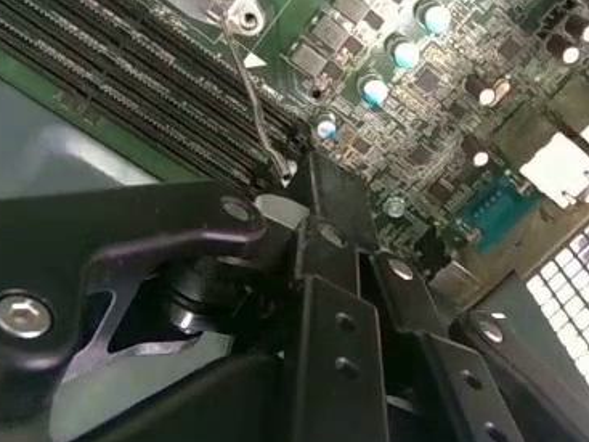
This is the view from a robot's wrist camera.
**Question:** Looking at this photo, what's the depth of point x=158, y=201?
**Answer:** About 0.105 meters from the camera.

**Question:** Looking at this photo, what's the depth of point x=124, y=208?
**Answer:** About 0.099 meters from the camera.

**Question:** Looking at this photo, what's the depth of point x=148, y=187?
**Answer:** About 0.107 meters from the camera.

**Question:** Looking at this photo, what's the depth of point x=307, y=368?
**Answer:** About 0.081 meters from the camera.

